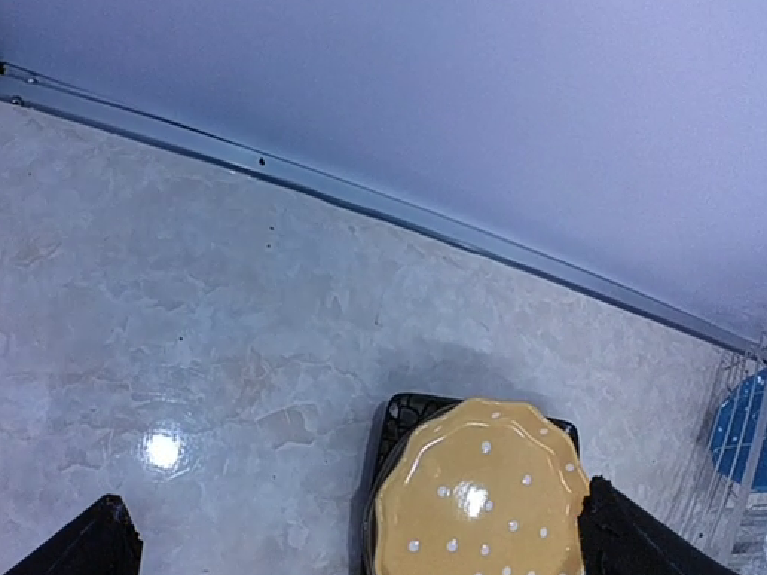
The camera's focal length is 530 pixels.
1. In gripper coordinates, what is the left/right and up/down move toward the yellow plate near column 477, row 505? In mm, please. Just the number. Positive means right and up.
+92, -220
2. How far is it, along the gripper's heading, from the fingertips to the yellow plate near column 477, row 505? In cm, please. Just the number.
17.1
